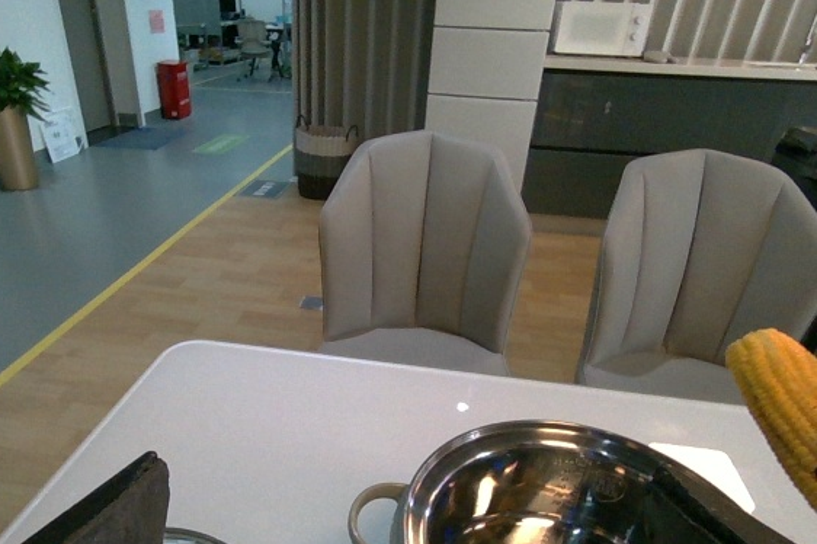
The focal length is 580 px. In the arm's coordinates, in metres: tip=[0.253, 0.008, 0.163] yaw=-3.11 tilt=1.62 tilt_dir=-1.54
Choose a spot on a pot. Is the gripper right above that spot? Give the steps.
Pot: at (428, 501)
Where the gripper would land: below the picture
Gap right in the picture ~ 0.051 m
Gap up in the picture ~ 0.229 m
Picture right, in the arm's axes = (cos(yaw), sin(yaw)) = (cos(-3.11), sin(-3.11)) = (-1.000, -0.032)
Picture up, in the arm's axes = (-sin(yaw), cos(yaw)) = (0.032, -1.000)
Move = gap right * picture right + gap up * picture up = 0.051 * (-1.000, -0.032) + 0.229 * (0.032, -1.000) = (-0.044, -0.231) m
New position = tip + move = (0.253, 0.008) + (-0.044, -0.231) = (0.209, -0.223) m
Length of the move = sqrt((-0.044)**2 + (-0.231)**2) = 0.235 m
Lined up (within 0.02 m)? 0.235 >= 0.02, so no
